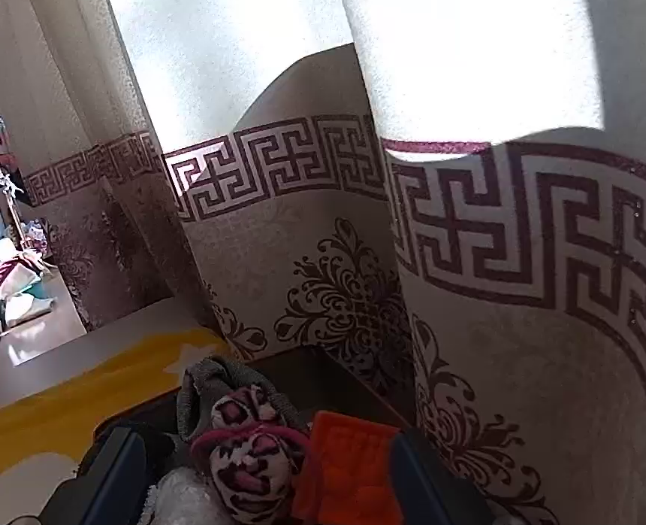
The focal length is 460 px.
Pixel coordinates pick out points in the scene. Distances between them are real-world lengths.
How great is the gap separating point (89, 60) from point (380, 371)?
0.443 metres

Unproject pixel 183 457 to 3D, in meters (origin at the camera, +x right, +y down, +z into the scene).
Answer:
(-0.074, 0.104, 0.224)

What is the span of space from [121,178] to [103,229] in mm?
186

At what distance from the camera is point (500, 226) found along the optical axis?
0.126 metres

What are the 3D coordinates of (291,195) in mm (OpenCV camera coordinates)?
(-20, -44, 306)

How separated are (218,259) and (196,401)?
98mm

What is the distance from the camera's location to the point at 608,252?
102 mm

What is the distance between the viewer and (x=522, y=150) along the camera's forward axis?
0.113 meters

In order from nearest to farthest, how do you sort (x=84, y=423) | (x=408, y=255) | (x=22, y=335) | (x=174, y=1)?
(x=408, y=255)
(x=174, y=1)
(x=84, y=423)
(x=22, y=335)

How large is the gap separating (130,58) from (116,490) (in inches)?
9.97

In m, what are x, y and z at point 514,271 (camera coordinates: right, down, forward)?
(0.057, 0.001, 0.129)

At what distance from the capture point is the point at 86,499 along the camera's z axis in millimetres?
76

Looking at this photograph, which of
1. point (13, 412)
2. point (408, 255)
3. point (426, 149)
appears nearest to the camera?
point (426, 149)

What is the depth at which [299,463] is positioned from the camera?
0.182 meters

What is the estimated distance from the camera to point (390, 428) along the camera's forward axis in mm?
206

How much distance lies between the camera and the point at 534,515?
15.2 cm

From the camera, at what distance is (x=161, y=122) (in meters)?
0.268

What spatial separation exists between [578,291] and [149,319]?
58.3 cm

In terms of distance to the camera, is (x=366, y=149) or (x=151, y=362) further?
(x=151, y=362)

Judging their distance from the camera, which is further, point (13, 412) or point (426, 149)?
point (13, 412)

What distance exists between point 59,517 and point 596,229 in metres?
0.139

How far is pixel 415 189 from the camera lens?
143 mm
